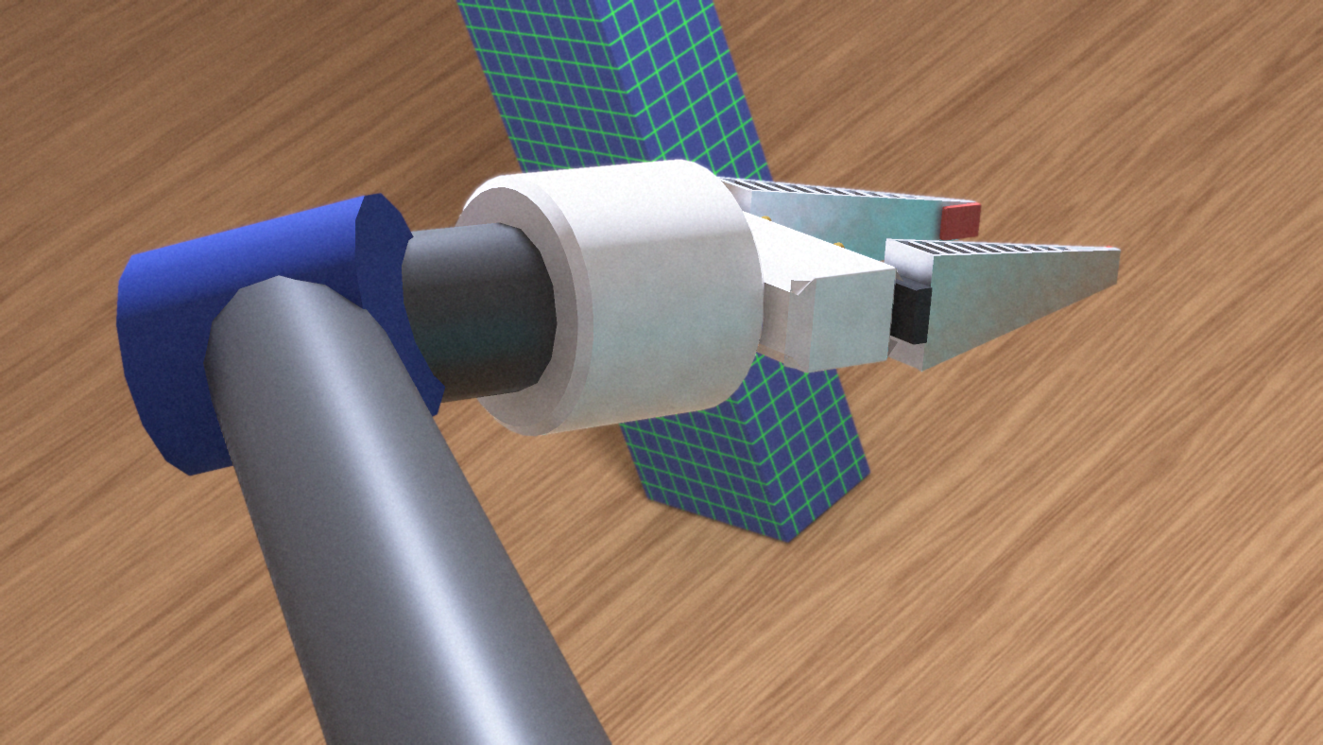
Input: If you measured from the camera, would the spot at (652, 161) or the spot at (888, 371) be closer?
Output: The nearer one is the spot at (652, 161).
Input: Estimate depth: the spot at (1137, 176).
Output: Depth: 269 cm.
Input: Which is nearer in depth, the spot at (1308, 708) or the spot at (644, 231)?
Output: Closer: the spot at (644, 231)
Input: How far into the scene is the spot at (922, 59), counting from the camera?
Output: That's 309 cm.
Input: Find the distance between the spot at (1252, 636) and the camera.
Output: 203 cm from the camera.
